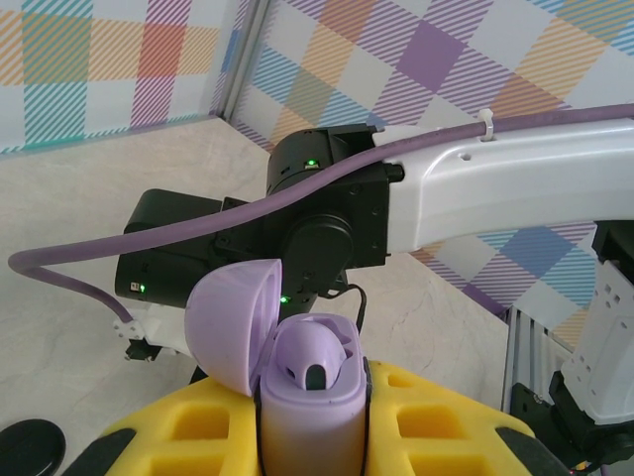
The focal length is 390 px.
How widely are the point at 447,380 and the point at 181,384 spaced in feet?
1.160

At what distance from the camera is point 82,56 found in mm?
532

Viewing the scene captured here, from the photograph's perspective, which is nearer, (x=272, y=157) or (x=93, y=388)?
(x=272, y=157)

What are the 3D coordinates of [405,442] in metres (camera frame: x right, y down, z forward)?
(0.014, 0.030, 0.057)

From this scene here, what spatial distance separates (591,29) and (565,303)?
0.459 metres

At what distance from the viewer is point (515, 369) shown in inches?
24.14

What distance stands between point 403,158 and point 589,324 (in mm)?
290

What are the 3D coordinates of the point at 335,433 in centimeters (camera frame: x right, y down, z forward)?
(0.4, 3.2, 6.4)

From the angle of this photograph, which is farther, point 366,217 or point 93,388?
point 93,388

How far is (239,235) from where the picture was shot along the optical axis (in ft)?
0.739

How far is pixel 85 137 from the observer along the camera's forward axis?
615 millimetres

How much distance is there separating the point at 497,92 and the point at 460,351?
16.86 inches

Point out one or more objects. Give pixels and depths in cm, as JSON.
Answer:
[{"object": "seated bud", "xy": [315, 360], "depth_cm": 6.6}, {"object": "lilac case", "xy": [308, 421], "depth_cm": 6.3}]

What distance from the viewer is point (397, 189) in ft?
0.630

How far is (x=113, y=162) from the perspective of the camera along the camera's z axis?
1.884 ft

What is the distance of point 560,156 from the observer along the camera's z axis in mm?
196

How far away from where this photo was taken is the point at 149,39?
1.994 ft

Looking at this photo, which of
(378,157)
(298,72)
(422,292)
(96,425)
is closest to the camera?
(378,157)
